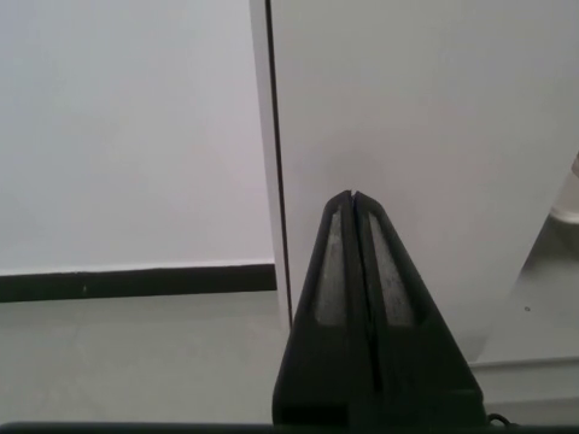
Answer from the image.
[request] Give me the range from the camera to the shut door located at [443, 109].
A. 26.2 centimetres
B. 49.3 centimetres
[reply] A
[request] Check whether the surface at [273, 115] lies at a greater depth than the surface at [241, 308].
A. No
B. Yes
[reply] A
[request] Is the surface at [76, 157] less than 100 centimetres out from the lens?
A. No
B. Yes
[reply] B
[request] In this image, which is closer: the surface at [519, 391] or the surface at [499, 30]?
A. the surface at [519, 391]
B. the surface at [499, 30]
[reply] B
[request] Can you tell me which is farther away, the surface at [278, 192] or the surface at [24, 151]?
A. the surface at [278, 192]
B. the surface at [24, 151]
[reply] B
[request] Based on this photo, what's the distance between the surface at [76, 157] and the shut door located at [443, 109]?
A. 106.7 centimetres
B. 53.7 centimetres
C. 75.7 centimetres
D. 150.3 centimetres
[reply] B
